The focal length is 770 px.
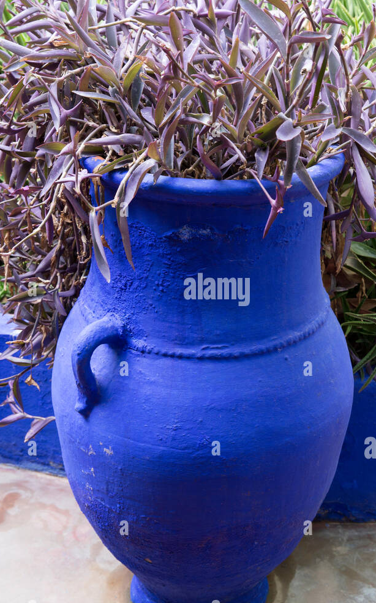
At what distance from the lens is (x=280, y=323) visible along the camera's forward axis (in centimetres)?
144

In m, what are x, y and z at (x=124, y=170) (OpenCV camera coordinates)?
(-0.11, -0.23, 1.35)

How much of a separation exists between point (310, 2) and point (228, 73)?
46 centimetres

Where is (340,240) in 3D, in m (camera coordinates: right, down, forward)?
(0.34, -0.14, 1.71)

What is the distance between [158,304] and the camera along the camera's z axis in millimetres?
1400

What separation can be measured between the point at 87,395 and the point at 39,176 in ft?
1.63

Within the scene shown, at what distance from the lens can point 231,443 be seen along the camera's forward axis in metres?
1.38

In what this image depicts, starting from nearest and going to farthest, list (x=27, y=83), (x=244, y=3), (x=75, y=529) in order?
(x=244, y=3) → (x=27, y=83) → (x=75, y=529)

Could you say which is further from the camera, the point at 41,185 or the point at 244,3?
the point at 41,185

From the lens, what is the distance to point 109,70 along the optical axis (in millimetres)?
1282

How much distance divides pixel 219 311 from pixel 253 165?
0.26 meters

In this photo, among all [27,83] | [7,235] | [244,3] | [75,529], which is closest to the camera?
[244,3]

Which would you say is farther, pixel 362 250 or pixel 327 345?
pixel 362 250

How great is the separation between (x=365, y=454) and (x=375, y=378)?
0.74 feet

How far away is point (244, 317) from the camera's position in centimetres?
140

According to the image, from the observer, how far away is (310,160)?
1377mm

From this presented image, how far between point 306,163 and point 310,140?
0.08m

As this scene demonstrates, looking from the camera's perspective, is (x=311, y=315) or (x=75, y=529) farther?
(x=75, y=529)

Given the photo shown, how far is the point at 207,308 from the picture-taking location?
1384mm

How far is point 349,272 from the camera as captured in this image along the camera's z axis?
1.95 meters

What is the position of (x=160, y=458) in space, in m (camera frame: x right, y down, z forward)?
(-0.05, 0.28, 1.39)

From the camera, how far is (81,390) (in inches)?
56.7

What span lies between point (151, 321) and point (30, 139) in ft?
1.44
